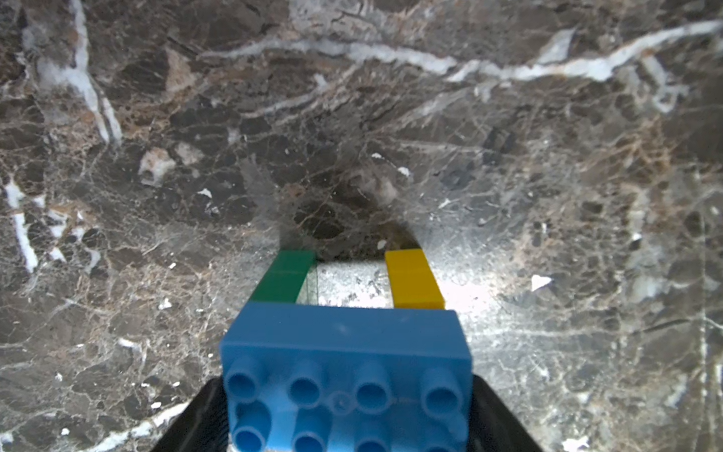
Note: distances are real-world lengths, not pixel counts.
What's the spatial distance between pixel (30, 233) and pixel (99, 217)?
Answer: Somewhere around 3.5 cm.
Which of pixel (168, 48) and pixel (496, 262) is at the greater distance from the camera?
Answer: Pixel (496, 262), it's more distant.
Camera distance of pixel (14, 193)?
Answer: About 13.4 cm from the camera.
